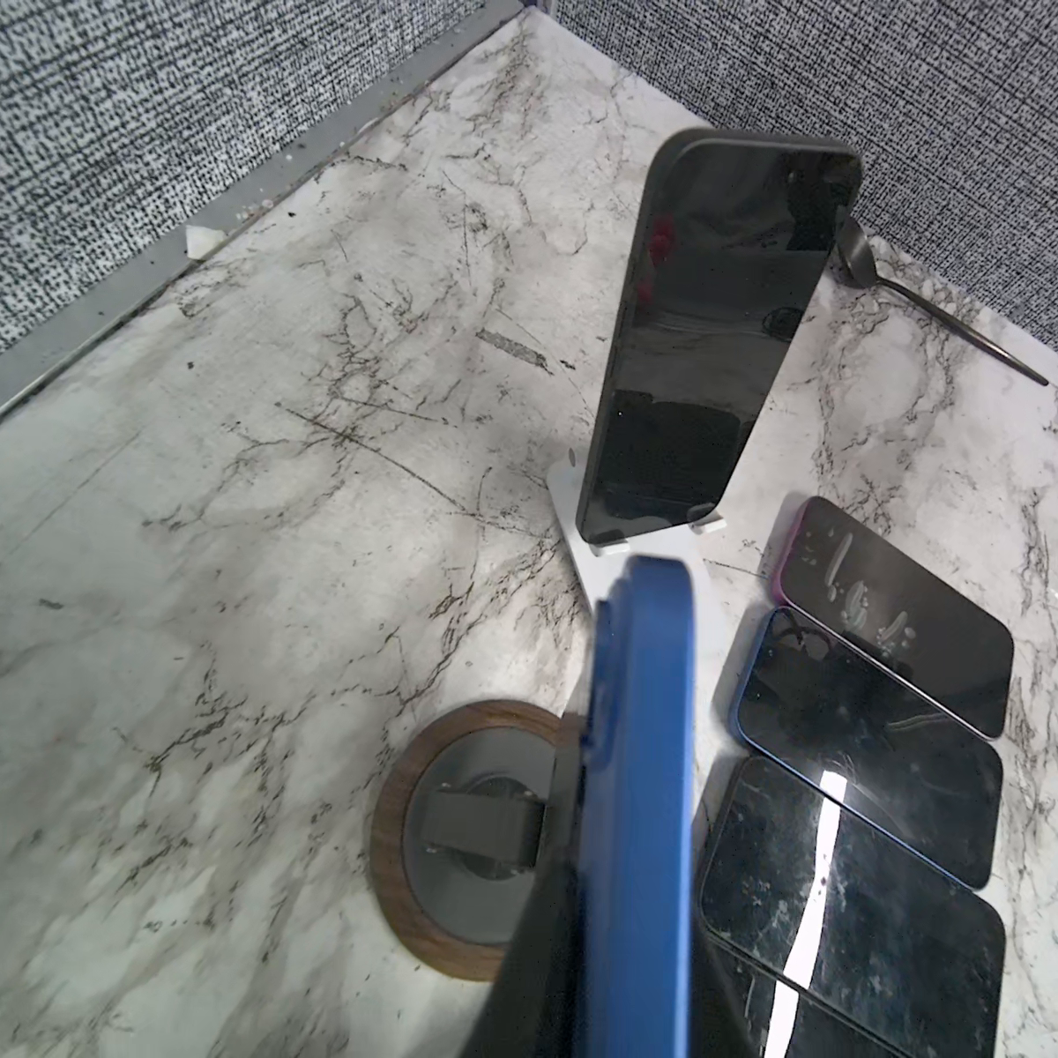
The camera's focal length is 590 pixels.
In this photo, of the spoon at (869,280) and the phone at (746,196), the one closer to the camera is the phone.
Tip to tip, the phone at (746,196) measures about 14.4 centimetres.
